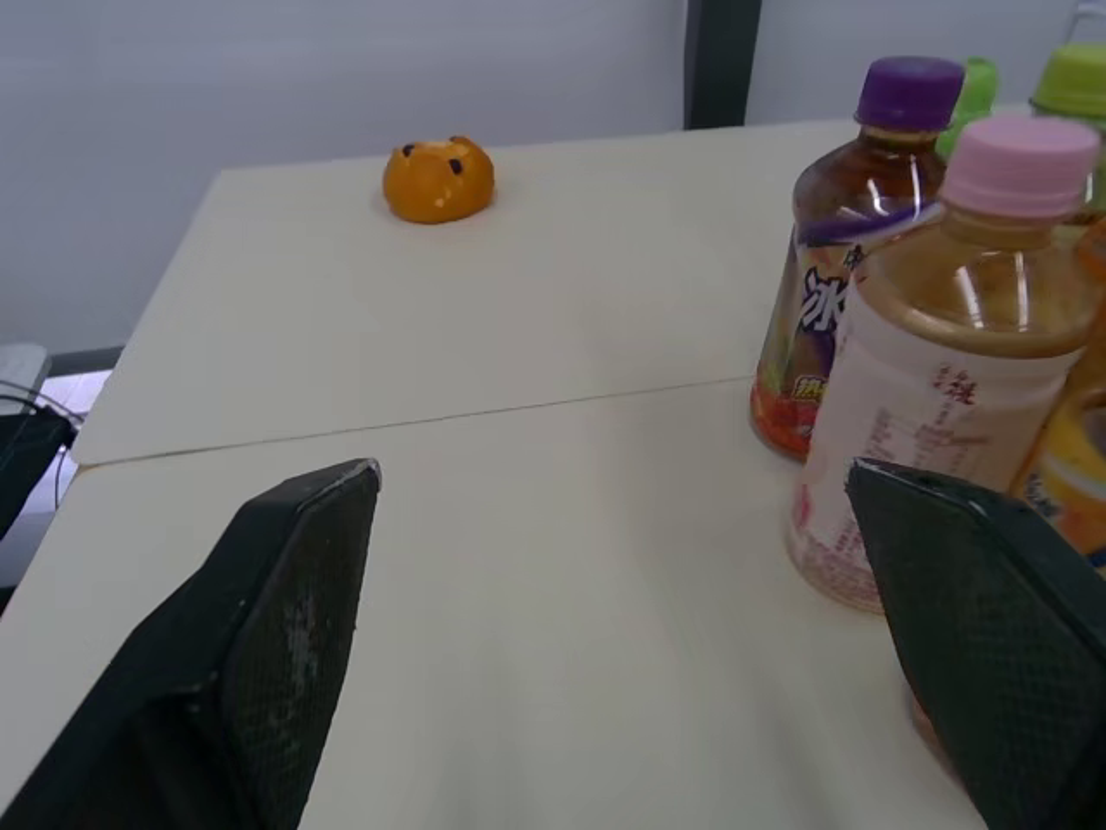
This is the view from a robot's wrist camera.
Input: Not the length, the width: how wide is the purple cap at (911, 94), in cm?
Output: Approx. 2.8 centimeters
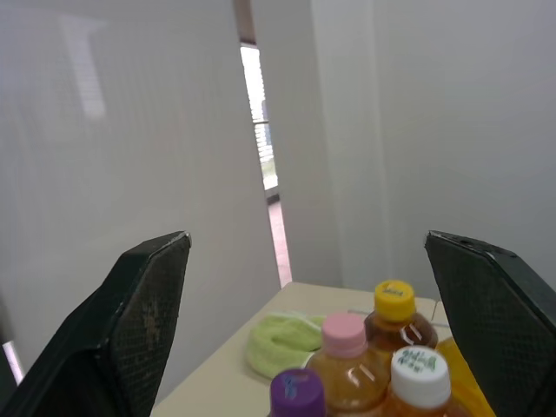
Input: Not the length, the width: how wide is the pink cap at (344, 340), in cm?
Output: Approx. 2.8 centimeters
